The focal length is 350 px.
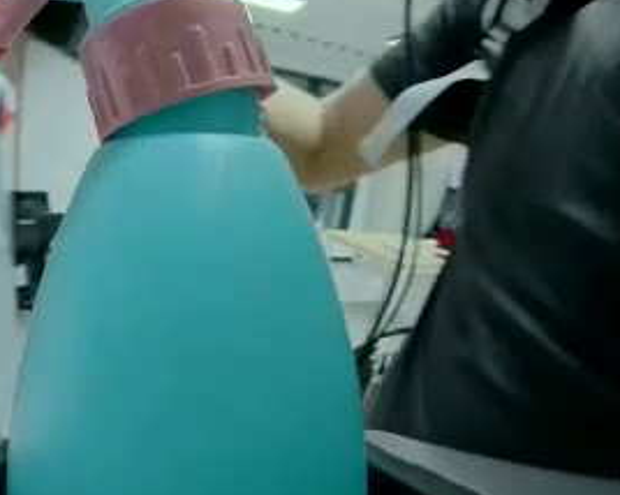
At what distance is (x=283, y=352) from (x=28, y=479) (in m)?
0.060

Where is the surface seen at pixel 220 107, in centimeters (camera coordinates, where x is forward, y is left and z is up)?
(7.6, 1.9, 3.2)

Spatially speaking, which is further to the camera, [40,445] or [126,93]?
[126,93]

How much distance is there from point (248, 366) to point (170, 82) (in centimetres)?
6.3

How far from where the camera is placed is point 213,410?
0.055 meters

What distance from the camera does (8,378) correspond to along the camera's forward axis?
1.100m

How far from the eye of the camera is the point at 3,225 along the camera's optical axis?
42.47 inches

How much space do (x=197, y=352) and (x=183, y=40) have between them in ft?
0.227

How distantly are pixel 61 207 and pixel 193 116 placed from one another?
411.1 centimetres

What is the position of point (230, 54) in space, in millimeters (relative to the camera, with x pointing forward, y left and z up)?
(77, 16, 46)

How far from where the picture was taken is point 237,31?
0.261 ft

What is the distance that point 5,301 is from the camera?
1125 millimetres

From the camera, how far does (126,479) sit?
0.155ft

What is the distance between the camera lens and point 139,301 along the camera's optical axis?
0.189ft

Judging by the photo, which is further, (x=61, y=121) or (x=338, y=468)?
(x=61, y=121)

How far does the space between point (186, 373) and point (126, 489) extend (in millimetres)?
24

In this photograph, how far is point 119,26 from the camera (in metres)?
0.069

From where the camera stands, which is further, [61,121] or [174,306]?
[61,121]

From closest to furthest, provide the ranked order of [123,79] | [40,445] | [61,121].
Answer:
[40,445]
[123,79]
[61,121]

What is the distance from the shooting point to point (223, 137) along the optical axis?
7.6 cm

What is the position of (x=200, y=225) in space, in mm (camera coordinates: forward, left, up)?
(65, 21, 4)

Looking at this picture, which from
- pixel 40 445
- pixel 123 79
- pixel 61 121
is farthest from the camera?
pixel 61 121

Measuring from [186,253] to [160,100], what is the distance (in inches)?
1.46
